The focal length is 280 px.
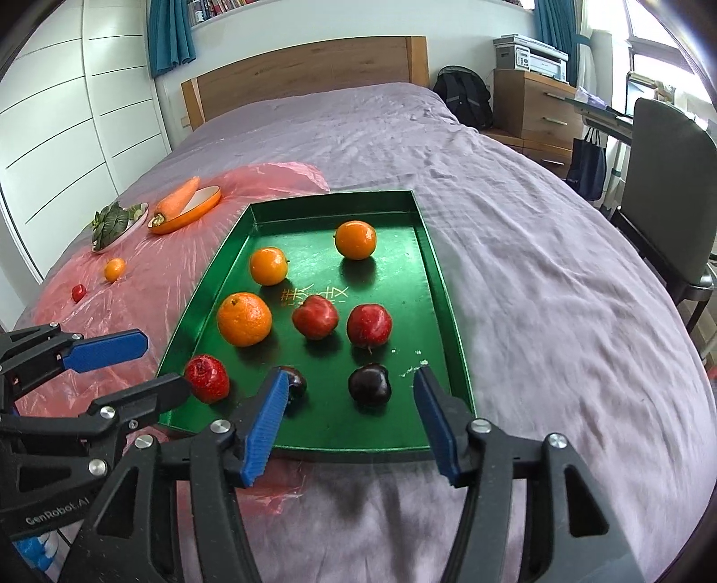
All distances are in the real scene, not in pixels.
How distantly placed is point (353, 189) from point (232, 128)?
112.9cm

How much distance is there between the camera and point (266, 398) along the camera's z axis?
0.309 feet

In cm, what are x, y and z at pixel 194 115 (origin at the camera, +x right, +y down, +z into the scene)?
(-104.5, -125.0, 132.1)

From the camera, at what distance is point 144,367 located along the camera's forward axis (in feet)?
0.662

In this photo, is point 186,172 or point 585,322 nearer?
point 585,322

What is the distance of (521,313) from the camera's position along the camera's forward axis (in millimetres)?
199

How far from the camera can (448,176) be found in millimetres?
419

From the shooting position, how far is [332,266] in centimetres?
27.9

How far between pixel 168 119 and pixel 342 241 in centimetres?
212.1

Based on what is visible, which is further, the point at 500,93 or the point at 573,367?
the point at 500,93

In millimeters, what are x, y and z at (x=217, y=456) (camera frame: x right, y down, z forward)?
(-37, 43, 62)

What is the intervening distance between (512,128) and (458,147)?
110.2cm

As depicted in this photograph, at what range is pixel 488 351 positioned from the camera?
0.184 metres

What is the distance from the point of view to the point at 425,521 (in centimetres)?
10.8

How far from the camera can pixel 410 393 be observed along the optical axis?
17.8 centimetres

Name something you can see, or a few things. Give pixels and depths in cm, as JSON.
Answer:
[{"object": "green tray", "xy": [442, 287], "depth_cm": 20.6}, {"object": "largest", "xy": [244, 319], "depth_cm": 19.6}]

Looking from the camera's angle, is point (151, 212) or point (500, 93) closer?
point (151, 212)

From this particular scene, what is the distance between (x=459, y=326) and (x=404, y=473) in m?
0.119
